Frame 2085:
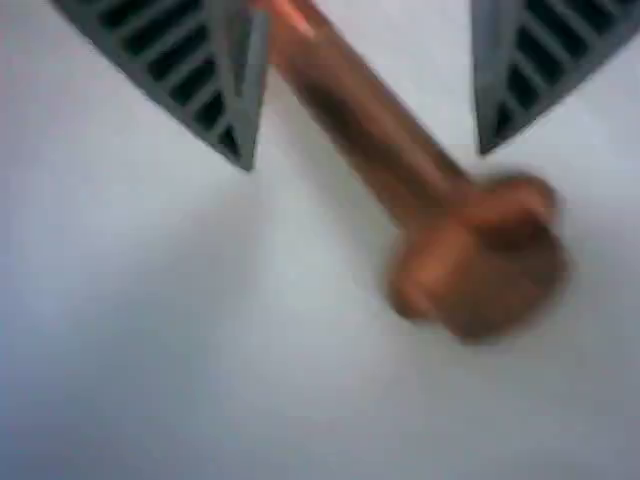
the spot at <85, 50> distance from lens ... 12.4 centimetres
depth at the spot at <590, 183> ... 13.8 centimetres
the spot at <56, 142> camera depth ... 13.3 centimetres
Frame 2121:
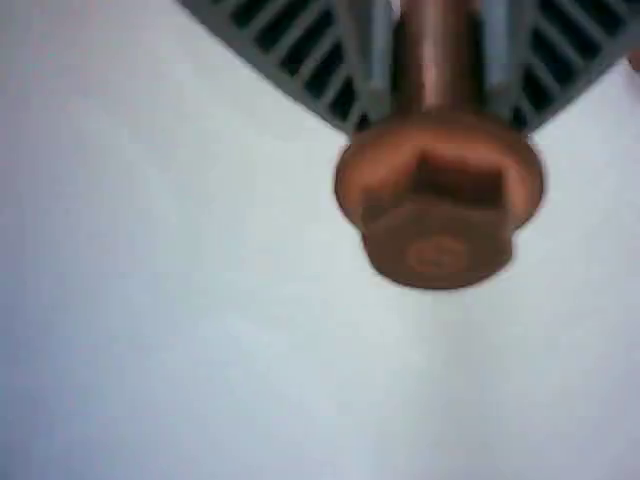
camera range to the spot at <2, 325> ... 21.3 centimetres
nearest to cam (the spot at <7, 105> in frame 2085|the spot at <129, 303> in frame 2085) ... The spot at <7, 105> in frame 2085
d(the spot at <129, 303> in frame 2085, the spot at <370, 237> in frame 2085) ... 8.5 centimetres
